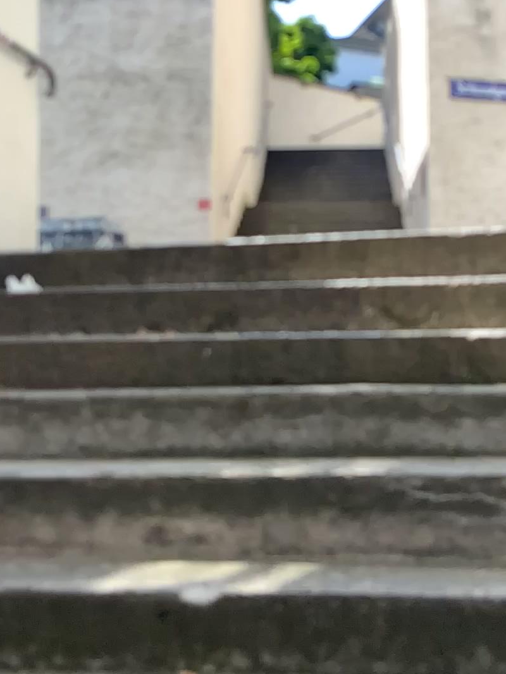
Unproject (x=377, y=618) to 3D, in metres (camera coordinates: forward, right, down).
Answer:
(1.71, 0.21, 0.48)

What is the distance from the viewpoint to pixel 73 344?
2970 millimetres

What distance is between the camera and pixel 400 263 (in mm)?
2992

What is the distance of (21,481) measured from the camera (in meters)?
2.22

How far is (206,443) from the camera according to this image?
7.59ft

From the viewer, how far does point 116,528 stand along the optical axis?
6.88 ft

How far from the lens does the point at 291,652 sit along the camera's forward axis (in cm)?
171

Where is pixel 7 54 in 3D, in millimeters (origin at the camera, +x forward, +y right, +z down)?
(3996, -976, -1125)

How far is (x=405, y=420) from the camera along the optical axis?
231cm

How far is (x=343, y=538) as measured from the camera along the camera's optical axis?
1979mm

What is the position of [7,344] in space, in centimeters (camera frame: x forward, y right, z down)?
(304, -73, 2)

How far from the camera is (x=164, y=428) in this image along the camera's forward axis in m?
2.41

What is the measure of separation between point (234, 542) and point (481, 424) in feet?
2.09
